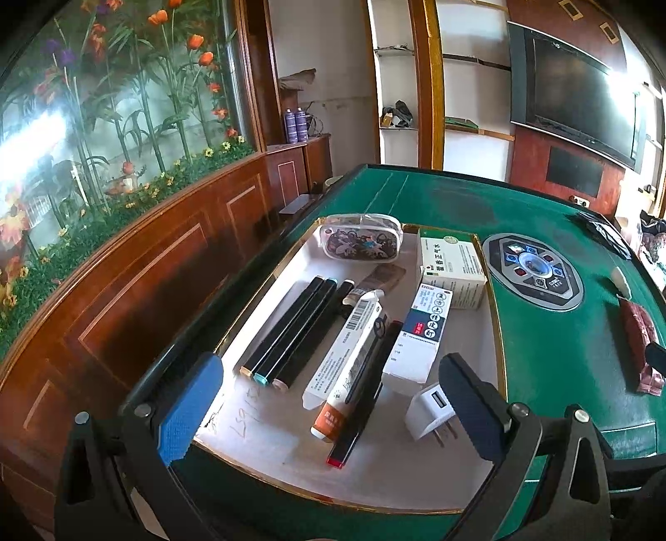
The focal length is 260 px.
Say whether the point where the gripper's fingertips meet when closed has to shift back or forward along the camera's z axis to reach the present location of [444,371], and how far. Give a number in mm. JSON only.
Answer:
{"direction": "back", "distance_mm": 31}

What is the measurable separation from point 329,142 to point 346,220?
1.626 m

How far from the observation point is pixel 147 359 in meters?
0.757

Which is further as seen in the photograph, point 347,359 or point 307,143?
point 307,143

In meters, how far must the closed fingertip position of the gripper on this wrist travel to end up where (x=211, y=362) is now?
0.062

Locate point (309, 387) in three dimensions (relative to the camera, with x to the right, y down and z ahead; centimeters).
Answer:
(-1.6, 8.0, 17.8)

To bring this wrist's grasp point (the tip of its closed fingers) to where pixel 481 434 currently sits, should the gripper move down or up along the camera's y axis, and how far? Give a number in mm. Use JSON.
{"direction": "down", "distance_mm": 17}

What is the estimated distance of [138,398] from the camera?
185 millimetres

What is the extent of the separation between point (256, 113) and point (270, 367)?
136.2 centimetres

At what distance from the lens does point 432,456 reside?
144 mm

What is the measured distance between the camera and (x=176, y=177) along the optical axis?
83.5cm

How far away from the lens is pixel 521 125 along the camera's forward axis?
3.208ft

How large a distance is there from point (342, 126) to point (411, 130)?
490mm

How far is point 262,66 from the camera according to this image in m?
1.100

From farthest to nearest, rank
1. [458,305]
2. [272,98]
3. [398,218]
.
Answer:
[272,98] → [398,218] → [458,305]

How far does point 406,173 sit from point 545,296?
20.31 inches

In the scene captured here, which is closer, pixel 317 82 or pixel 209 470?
pixel 209 470

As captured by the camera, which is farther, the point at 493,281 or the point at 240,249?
the point at 240,249

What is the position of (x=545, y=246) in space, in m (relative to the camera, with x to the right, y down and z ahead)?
(0.383, -0.059, 0.337)

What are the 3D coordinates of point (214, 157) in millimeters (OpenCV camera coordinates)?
(-543, -567, 997)

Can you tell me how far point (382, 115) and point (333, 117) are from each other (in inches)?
15.58

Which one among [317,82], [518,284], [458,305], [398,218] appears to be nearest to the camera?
[458,305]

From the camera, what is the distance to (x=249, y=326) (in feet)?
0.766

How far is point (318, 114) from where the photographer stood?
60.11 inches

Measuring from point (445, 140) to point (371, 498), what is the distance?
172.2 centimetres

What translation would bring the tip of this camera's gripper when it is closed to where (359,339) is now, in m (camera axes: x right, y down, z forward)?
(0.023, 0.015, 0.077)

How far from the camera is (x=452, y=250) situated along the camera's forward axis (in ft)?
0.876
